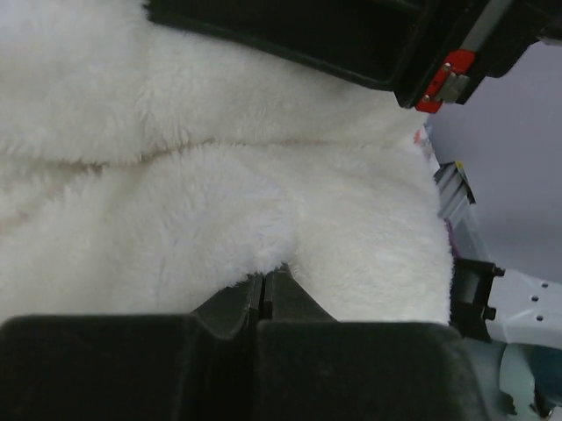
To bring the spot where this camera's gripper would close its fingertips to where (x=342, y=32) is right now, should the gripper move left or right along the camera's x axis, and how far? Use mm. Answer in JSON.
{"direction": "right", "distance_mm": 24}

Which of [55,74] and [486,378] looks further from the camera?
[486,378]

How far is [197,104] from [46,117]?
46mm

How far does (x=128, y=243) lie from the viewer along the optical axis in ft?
0.370

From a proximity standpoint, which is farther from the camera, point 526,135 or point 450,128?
point 450,128

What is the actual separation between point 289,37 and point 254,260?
6.9 centimetres

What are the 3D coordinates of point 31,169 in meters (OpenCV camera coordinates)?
(-0.086, -0.015, 0.117)

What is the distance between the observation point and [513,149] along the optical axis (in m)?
0.544

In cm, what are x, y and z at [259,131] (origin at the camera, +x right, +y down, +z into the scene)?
(-1.0, -3.4, 14.1)

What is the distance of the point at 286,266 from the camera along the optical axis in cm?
11.9

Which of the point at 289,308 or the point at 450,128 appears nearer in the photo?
the point at 289,308

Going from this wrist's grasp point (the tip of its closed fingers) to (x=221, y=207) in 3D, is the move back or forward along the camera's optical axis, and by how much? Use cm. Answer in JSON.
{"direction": "back", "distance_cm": 3.1}

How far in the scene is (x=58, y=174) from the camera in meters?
0.121

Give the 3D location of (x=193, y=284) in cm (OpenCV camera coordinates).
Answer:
(-2.7, 2.1, 10.3)

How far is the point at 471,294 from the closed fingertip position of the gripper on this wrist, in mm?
296

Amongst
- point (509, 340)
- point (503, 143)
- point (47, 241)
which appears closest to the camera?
point (47, 241)

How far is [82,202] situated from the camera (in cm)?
12.3

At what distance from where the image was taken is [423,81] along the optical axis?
3.77 inches

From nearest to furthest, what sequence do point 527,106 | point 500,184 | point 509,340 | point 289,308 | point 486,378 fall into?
point 289,308
point 509,340
point 527,106
point 500,184
point 486,378

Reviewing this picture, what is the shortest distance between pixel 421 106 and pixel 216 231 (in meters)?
0.074

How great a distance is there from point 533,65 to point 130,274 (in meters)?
0.577

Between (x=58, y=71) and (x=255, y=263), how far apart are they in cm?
8.1

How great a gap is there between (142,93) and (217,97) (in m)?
0.025

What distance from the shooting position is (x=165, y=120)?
0.119 m

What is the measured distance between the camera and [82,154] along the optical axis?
0.383ft

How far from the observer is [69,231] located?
0.119m

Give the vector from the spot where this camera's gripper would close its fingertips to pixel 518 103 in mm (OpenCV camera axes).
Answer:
(355, -183, 355)
